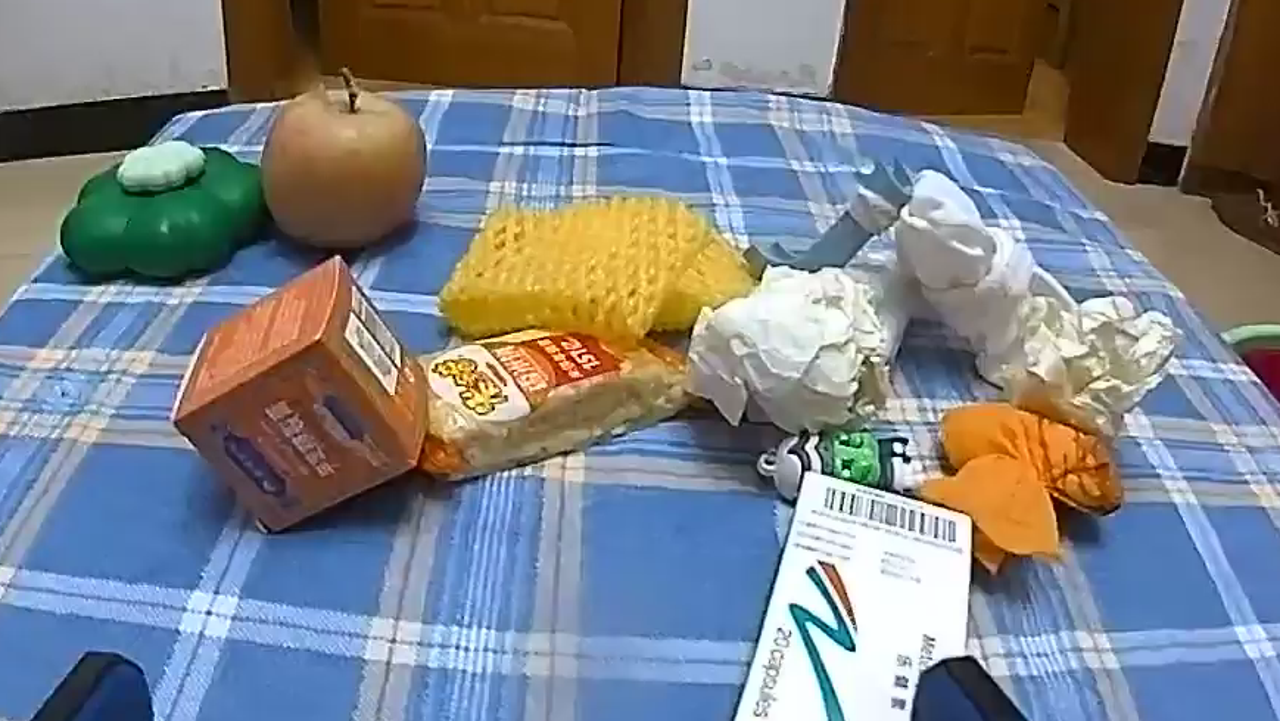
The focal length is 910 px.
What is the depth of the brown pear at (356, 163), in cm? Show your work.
Real size ≈ 6.5 cm
Endpoints: (261, 163), (426, 163)
Size in pixels = 426 − 261 = 165 px
Depth = focal length × real size / size in pixels = 910 × 6.5 / 165 = 35.8 cm
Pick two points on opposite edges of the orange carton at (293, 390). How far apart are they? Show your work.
Real size ≈ 5.9 cm
Endpoints: (237, 313), (368, 493)
Size in pixels = √((368 − 237)² + (493 − 313)²) = 223 px
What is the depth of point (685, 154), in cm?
45.5
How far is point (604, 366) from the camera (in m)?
0.268
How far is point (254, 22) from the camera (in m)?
1.764
